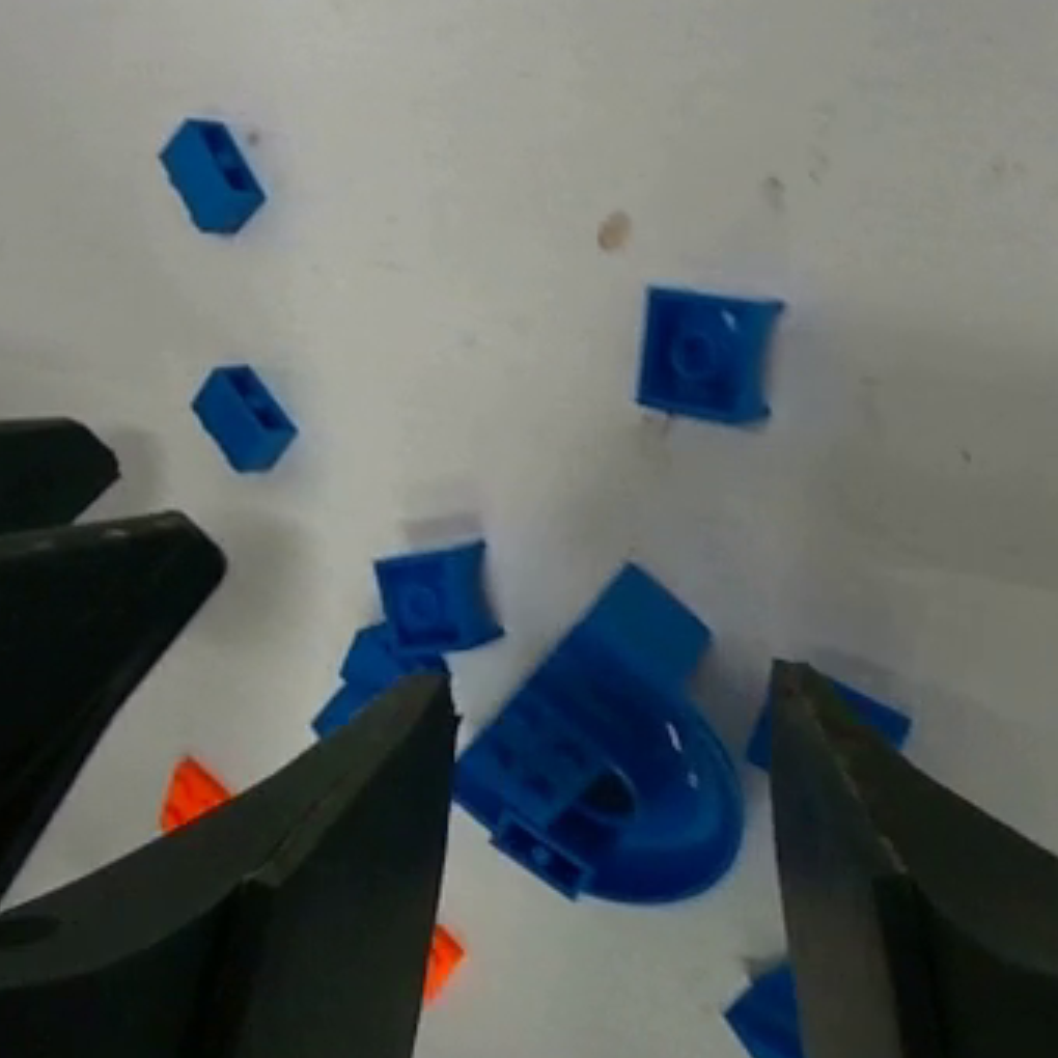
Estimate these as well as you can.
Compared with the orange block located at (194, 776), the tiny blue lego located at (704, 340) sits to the right in the photo.
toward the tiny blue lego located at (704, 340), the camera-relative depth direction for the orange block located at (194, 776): closer
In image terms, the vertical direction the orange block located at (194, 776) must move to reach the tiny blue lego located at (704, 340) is up.
